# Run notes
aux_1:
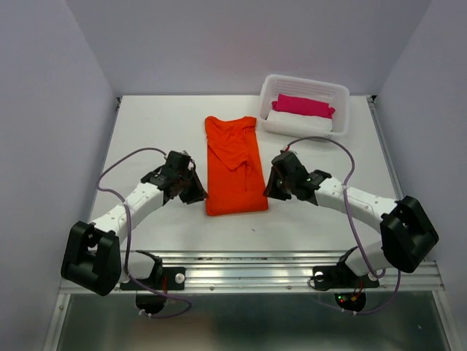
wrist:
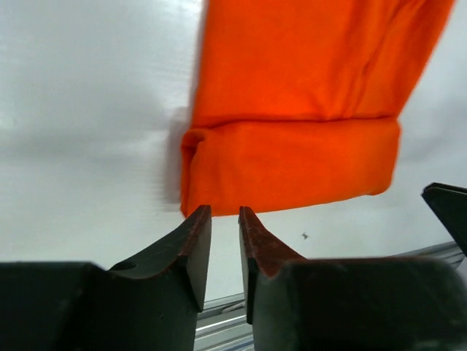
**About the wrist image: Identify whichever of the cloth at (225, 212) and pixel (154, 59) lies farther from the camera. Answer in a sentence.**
Out of the cloth at (225, 212) and pixel (154, 59), the one further from the camera is the cloth at (225, 212).

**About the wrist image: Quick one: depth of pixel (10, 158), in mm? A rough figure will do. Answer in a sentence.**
From the look of it, pixel (10, 158) is 150 millimetres from the camera.

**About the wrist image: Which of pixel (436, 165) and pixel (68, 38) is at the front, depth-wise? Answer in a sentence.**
Between pixel (436, 165) and pixel (68, 38), the one more in the foreground is pixel (68, 38).

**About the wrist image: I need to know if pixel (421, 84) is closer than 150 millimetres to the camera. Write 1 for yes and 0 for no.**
0

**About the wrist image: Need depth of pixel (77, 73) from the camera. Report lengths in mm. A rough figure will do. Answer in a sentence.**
The distance between the lens and pixel (77, 73) is 146 millimetres.

